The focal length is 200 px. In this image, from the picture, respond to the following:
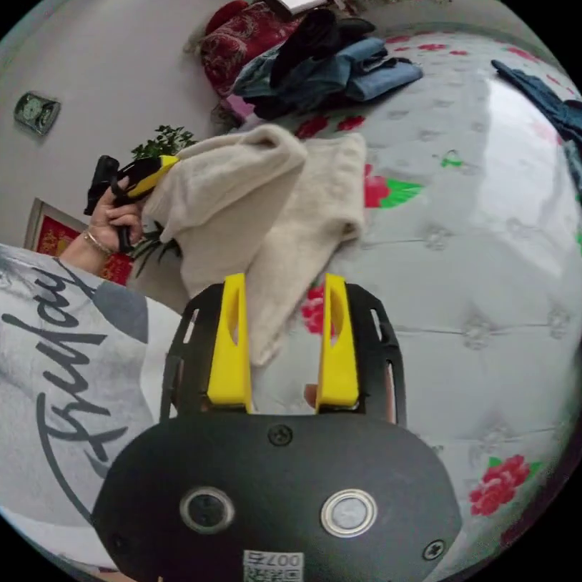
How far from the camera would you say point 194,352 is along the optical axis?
7.2cm

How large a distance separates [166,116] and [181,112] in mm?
137

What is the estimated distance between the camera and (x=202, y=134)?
1.324 metres

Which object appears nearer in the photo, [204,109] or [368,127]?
[368,127]

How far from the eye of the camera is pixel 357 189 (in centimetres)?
27.8

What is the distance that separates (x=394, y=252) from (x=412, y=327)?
0.096 metres

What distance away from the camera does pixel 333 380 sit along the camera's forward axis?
0.217 ft

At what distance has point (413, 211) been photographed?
0.236m

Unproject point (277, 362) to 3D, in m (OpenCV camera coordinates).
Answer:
(-0.019, 0.104, 0.283)

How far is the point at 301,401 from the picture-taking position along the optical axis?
9.45 inches

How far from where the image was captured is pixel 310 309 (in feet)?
0.933

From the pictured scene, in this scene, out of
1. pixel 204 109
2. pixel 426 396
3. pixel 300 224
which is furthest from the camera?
pixel 204 109

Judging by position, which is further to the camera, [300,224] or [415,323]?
[300,224]

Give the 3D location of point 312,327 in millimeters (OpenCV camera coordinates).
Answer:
(30, 49, 273)

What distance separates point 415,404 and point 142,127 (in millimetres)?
2224

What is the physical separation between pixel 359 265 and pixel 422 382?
0.534ft

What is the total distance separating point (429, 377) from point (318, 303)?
0.168m

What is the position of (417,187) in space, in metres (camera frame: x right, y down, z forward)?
(0.191, -0.149, 0.244)

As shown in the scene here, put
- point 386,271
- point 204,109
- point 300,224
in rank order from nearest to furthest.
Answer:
1. point 386,271
2. point 300,224
3. point 204,109

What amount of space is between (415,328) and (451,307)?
46mm

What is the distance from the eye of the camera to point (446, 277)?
18.9cm

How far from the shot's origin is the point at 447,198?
205 mm

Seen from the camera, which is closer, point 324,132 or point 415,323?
point 415,323
